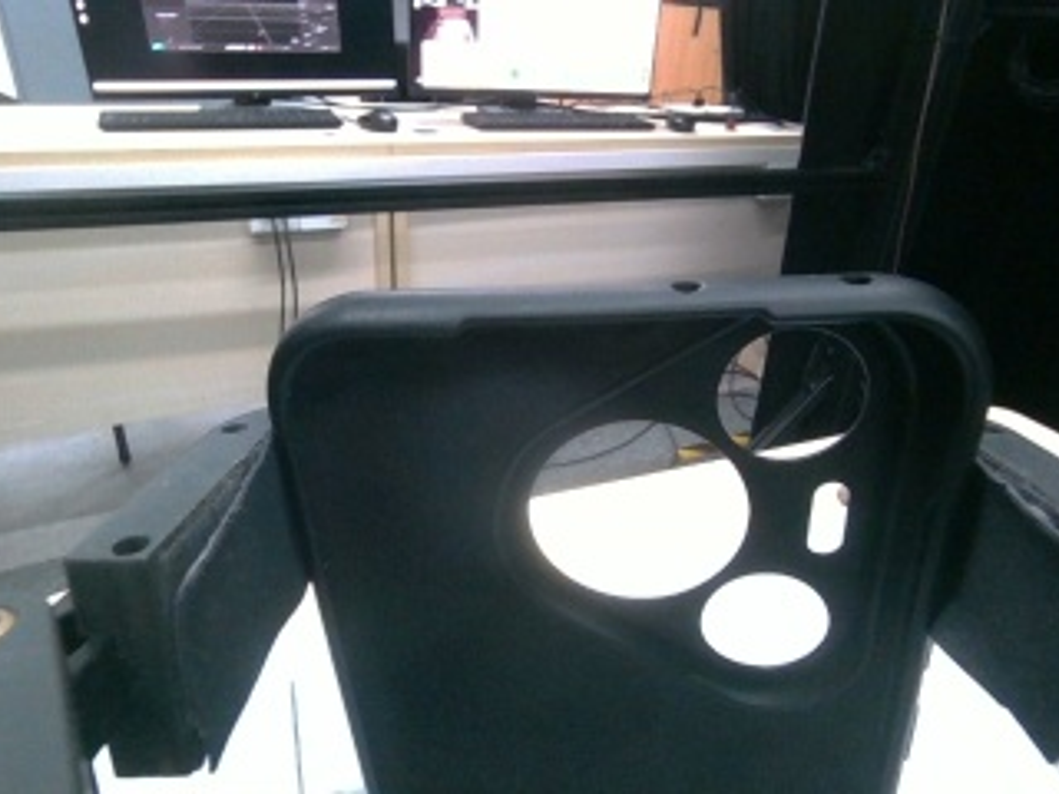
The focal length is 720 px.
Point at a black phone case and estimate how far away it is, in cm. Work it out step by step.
Pixel: (537, 686)
Edges: (299, 534), (958, 534)
Apparent size = 958 - 299 = 659 px
True size: about 7.7 cm
Depth = focal length * true size / apparent size = 720 * 7.7 / 659 = 8.4 cm
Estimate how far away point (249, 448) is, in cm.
8.2
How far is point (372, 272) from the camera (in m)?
1.431
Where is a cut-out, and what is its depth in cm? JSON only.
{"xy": [633, 544], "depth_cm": 46.1}
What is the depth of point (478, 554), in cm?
8.6
